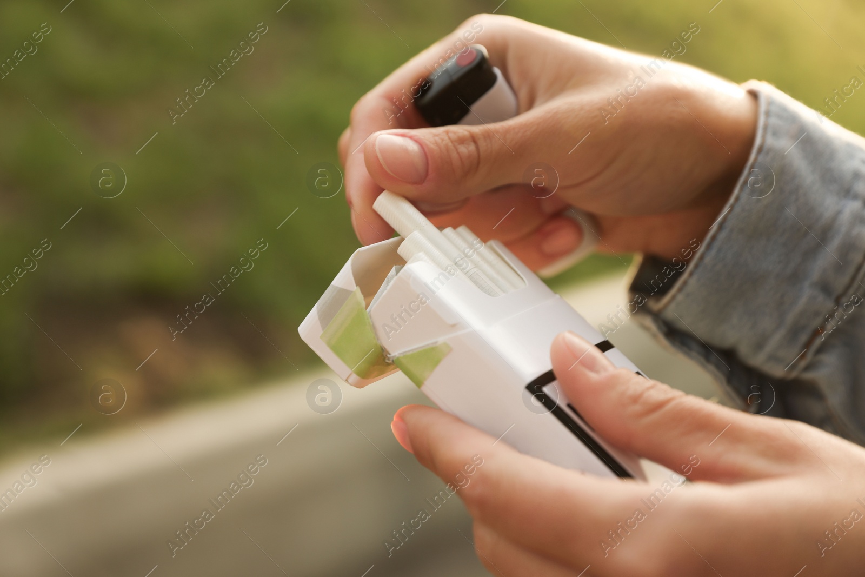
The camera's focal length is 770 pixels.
> Find the true width of the white cigarette at <429, 233>. Spell it out.
One centimetre
> For this image, determine the depth of the white cigarette at <429, 233>. Spell it out.
Nineteen centimetres
